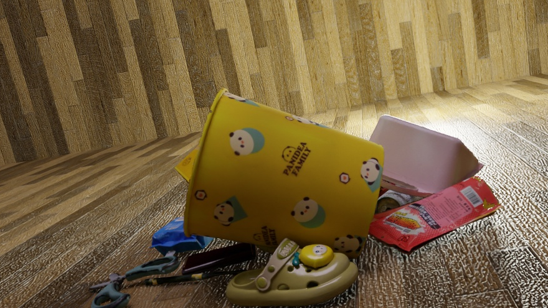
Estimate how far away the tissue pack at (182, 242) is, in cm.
108.2
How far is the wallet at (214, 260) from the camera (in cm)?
98.1
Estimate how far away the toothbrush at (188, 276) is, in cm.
90.4
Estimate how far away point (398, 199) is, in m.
1.030
